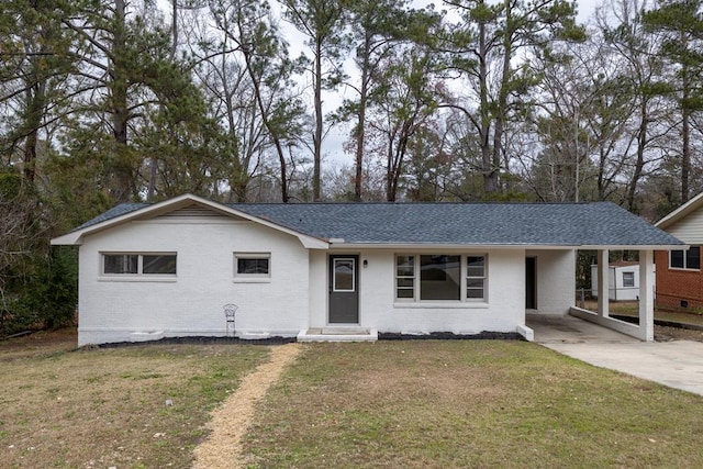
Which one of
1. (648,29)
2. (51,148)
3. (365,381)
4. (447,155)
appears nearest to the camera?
(365,381)

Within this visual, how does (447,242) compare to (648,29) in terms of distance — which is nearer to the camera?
(447,242)

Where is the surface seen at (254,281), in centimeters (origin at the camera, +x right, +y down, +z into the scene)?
(-243, 118, 1162)

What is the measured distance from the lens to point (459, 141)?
2814 centimetres

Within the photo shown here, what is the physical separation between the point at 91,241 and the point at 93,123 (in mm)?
9834

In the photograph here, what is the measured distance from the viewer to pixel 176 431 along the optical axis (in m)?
5.41

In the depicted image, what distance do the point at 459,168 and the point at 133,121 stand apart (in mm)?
17893

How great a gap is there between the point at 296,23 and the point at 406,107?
8137 mm

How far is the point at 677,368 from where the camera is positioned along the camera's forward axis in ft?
28.5

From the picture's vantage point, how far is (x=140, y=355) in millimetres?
10000

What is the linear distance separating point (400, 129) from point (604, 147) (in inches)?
417

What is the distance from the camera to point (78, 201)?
17.7 meters

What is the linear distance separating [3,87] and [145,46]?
218 inches

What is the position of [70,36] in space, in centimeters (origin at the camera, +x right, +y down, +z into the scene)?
(-990, -697, 1641)

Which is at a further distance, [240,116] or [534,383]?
[240,116]

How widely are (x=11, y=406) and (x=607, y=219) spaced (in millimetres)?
13992

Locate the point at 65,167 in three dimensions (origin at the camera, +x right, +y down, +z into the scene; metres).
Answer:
(-10.45, -2.45, 16.98)

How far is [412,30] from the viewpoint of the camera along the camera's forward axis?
23812 mm

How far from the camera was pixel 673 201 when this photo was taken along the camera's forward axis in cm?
2489

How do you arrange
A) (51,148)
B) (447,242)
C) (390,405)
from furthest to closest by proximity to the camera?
(51,148), (447,242), (390,405)

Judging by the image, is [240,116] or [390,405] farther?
[240,116]

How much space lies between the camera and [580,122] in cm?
2331

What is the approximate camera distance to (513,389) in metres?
7.05
